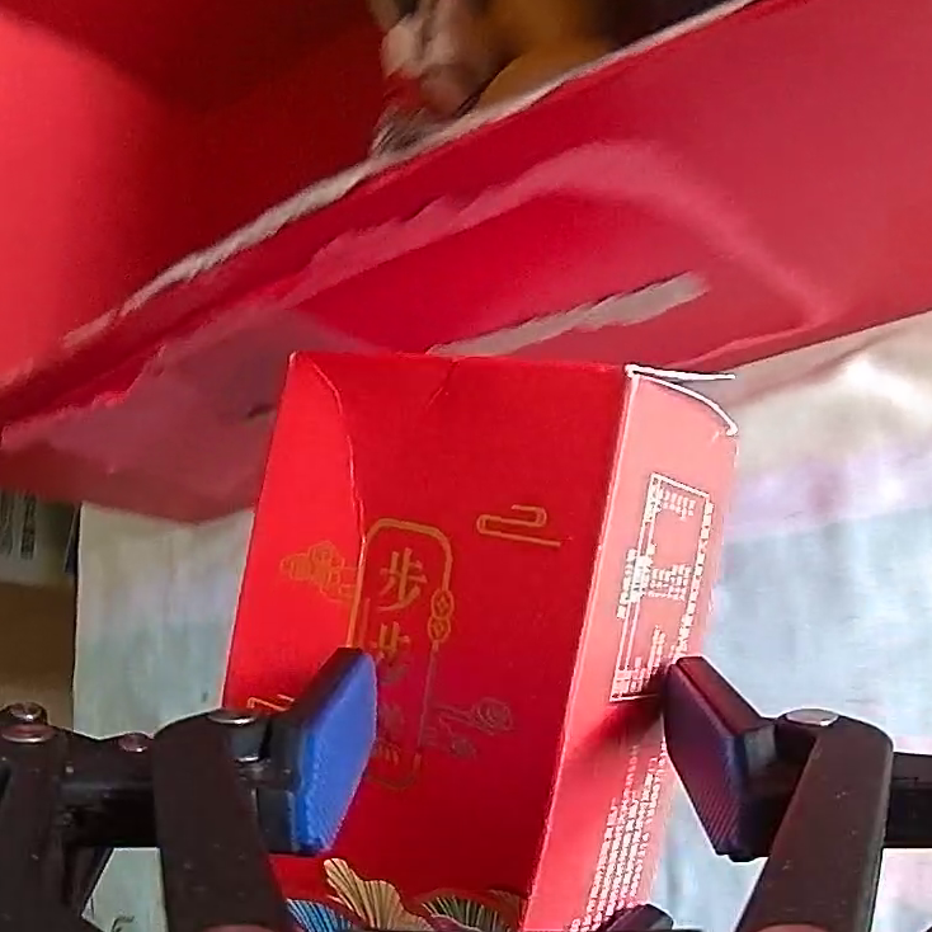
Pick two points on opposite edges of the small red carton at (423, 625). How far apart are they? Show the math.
Real size ≈ 6.2 cm
Opposite edges: (241, 594), (667, 668)
Size in pixels = √((667 − 241)² + (668 − 594)²) = 432 px
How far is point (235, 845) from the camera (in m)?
0.07
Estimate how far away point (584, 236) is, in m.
0.14
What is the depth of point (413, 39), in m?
0.21
